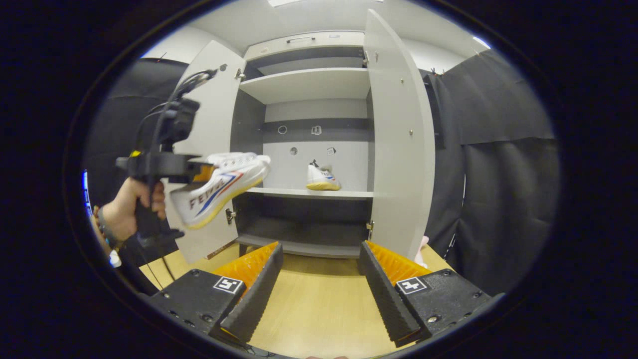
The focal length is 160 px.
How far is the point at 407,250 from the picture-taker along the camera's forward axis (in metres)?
0.174

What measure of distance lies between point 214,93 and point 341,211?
2.331 feet

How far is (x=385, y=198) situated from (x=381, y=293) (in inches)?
9.98

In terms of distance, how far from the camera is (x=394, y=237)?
0.232 metres

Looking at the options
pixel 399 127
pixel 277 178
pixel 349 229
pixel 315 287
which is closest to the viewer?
pixel 399 127

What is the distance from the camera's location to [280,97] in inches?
24.24

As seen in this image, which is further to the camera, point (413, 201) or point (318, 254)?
point (318, 254)

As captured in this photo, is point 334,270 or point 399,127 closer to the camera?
point 399,127

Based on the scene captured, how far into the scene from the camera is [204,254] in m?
0.316

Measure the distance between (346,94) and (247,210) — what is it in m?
0.691

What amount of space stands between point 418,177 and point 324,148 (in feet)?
1.831

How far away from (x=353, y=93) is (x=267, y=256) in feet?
2.326

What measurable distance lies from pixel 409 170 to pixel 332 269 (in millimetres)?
466

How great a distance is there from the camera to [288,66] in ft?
1.778

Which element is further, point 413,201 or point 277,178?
point 277,178

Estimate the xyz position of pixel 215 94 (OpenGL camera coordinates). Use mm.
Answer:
(-328, 313, -335)

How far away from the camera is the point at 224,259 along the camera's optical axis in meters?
0.478

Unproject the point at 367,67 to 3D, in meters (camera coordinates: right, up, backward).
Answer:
(0.160, 0.448, -0.383)

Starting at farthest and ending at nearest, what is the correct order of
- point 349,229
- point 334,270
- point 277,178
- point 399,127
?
point 277,178 > point 349,229 > point 334,270 > point 399,127

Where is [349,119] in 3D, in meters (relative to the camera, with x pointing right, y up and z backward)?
(0.128, 0.322, -0.655)

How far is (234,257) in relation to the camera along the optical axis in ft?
1.668

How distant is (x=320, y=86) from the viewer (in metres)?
0.514

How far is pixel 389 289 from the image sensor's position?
66 mm
